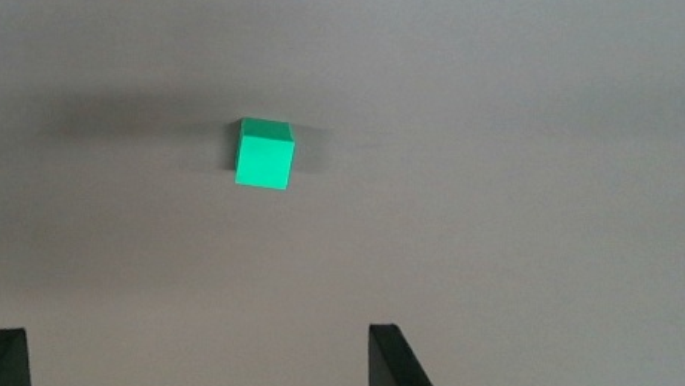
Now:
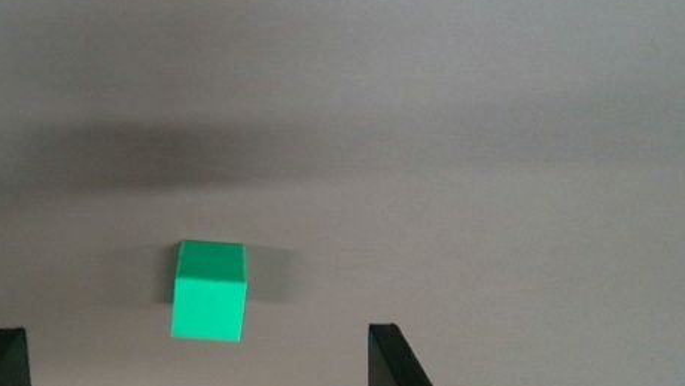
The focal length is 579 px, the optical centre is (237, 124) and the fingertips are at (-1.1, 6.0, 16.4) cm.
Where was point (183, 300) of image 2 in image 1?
[246, 153]
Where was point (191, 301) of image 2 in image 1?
[252, 154]
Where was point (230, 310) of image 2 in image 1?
[280, 163]
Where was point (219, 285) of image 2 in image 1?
[274, 142]
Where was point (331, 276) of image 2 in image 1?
[357, 152]
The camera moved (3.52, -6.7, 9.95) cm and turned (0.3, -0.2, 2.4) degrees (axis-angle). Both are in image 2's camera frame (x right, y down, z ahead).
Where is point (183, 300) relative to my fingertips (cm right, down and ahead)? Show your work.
In image 1: (246, 153)
Lens distortion: small
Without the rotation = (246, 153) rotated by (-0.3, 0.2, -2.4) degrees = (249, 156)
Parallax in y = 156 - 300 = -144 px
Pixels from centre = 156 - 124 = 32 px
Depth = (focal length * move down - pixels from centre * move ahead) / parallax = (579 * (-6.7) - 32 * 9.95) / (-144) = (-3879.3 - 318.4) / (-144) = -4197.7 / (-144) = 29.2 cm
Right of the camera = (x - centre x) * depth / focal length = (183 - 237) * 29.2 / 579 = -2.7 cm
Down from the camera = (y - centre y) * depth / focal length = (300 - 124) * 29.2 / 579 = 8.9 cm
From the fingertips = (right, down, depth) - fingertips = (-2.7, 8.9, 29.2) - (-1.1, 6.0, 16.4) = (-1.6, 2.9, 12.8) cm
Between the fingers? no
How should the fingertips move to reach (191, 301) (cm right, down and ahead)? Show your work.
In image 1: (252, 154)
Lens distortion: small
Without the rotation = (252, 154) rotated by (-0.3, 0.2, -2.4) degrees = (255, 156)
Parallax in y = 156 - 301 = -145 px
Pixels from centre = 156 - 124 = 32 px
Depth = (focal length * move down - pixels from centre * move ahead) / parallax = (579 * (-6.7) - 32 * 9.95) / (-145) = (-3879.3 - 318.4) / (-145) = -4197.7 / (-145) = 28.9 cm
Right of the camera = (x - centre x) * depth / focal length = (191 - 237) * 28.9 / 579 = -2.3 cm
Down from the camera = (y - centre y) * depth / focal length = (301 - 124) * 28.9 / 579 = 8.8 cm
From the fingertips = (right, down, depth) - fingertips = (-2.3, 8.8, 28.9) - (-1.1, 6.0, 16.4) = (-1.2, 2.8, 12.5) cm
Between the fingers? no
